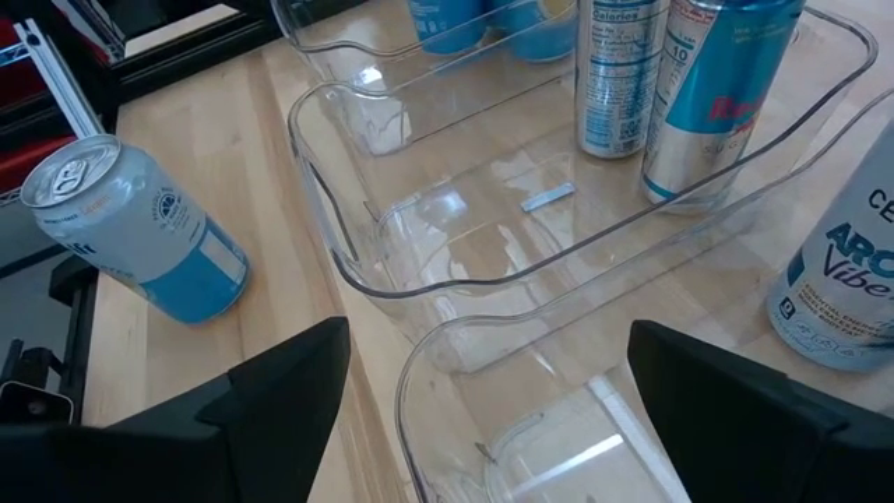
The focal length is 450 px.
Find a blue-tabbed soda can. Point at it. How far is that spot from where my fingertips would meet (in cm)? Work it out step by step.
Where the fingertips would meet: pixel (494, 329), depth ≈ 10.9 cm
Blue-tabbed soda can: pixel (109, 204), depth ≈ 23.6 cm
Forward = object depth − fingertip depth = 23.6 − 10.9 = 12.7 cm
Right of the fingertips ≈ -19.0 cm
Down from the fingertips ≈ -4.4 cm
Straight-line distance = √(forward² + right² + down²) = √(12.7² + (-19.0)² + (-4.4)²) = 23.3 cm
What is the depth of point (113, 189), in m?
0.237
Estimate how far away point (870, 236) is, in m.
0.159
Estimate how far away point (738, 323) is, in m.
0.240
